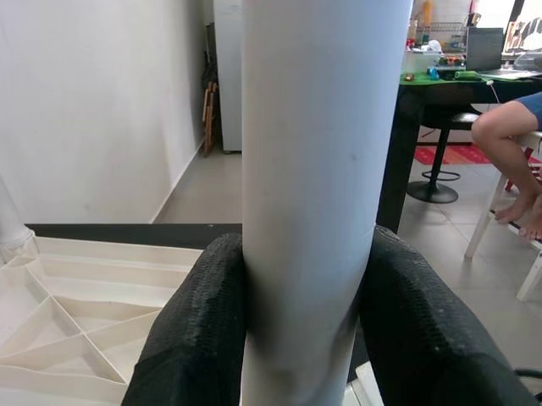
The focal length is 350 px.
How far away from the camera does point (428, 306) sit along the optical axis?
0.198ft

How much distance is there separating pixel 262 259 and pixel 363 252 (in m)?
0.022

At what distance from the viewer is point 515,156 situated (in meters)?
1.175

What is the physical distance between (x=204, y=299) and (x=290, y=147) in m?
0.032

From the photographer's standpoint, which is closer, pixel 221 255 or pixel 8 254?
pixel 221 255

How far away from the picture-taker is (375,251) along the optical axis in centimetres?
7.9

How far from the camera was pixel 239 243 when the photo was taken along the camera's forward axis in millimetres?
84

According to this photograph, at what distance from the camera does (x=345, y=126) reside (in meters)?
0.061

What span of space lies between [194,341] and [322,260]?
0.028m

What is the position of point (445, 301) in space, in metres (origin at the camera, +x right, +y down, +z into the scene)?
(0.030, 0.018, 0.061)

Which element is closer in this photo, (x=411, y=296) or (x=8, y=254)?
(x=411, y=296)

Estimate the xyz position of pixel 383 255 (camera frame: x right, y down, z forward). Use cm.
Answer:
(2.4, 1.2, 7.7)

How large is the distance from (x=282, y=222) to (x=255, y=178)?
10mm

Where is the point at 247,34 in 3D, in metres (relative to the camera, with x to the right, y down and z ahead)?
(-0.005, -0.031, 0.064)

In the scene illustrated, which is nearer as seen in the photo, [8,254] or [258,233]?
[258,233]

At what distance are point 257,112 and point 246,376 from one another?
0.223 ft

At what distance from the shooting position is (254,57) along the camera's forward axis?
0.063 m

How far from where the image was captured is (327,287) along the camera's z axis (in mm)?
71

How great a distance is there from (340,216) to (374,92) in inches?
0.92

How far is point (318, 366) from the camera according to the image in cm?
8.1

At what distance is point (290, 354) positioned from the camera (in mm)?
80
